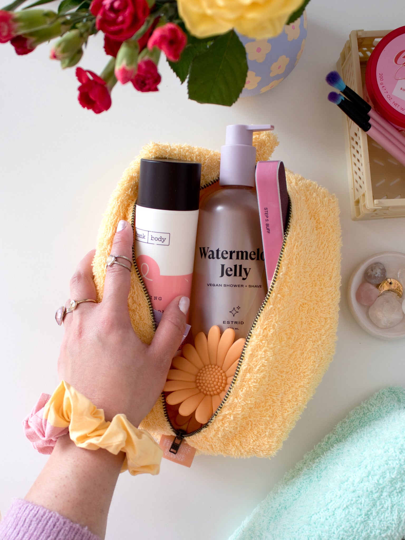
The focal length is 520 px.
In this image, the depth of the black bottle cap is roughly 16.3 inches.
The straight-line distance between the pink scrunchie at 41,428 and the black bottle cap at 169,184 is 8.8 inches.
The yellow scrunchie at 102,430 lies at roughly 15.2 inches from the camera.
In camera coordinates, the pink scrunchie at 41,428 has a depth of 16.8 inches.
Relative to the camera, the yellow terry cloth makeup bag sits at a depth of 17.3 inches.
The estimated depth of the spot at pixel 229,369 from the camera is 17.7 inches.
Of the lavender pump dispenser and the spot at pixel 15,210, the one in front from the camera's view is the lavender pump dispenser.
